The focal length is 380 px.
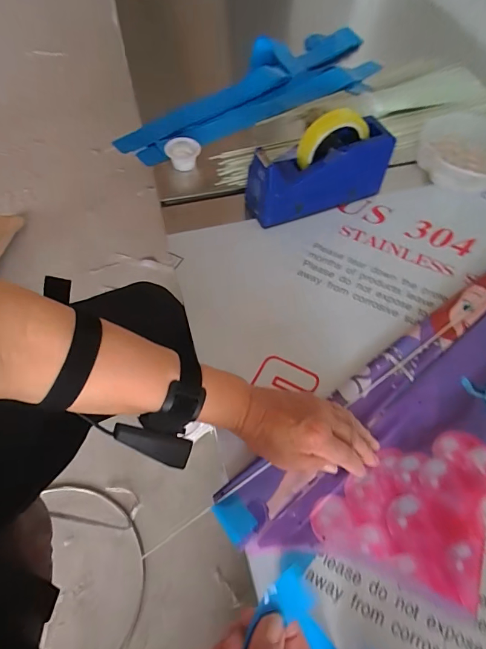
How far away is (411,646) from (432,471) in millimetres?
147

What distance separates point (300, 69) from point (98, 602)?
1070 millimetres

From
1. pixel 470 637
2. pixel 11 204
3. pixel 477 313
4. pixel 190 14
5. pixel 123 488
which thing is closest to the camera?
pixel 470 637

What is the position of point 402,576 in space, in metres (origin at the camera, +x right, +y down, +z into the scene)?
(0.143, 0.226, 0.345)

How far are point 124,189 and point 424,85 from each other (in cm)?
94.4

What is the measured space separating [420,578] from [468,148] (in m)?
0.616

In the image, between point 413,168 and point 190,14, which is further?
point 190,14

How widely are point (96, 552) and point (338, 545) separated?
0.568 m

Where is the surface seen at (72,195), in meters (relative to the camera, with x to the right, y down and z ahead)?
(-0.572, -0.432, 1.292)

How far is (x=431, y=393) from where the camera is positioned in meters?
0.434

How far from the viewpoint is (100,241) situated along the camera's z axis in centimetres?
110.4

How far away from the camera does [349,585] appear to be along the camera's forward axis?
34.9 centimetres

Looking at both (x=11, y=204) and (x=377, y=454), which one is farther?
(x=11, y=204)

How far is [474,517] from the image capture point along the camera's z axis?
357 millimetres

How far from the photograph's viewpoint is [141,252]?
109.2 centimetres

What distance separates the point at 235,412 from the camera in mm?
353

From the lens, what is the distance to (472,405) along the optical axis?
42.2 cm

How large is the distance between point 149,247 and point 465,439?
2.969 feet

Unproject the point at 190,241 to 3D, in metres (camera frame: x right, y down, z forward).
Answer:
(-0.075, -0.120, 0.553)

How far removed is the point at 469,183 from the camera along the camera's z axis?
60.9 centimetres

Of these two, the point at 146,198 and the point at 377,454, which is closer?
the point at 377,454

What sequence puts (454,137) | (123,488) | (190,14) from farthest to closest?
(190,14) > (123,488) > (454,137)

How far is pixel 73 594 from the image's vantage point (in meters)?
0.697
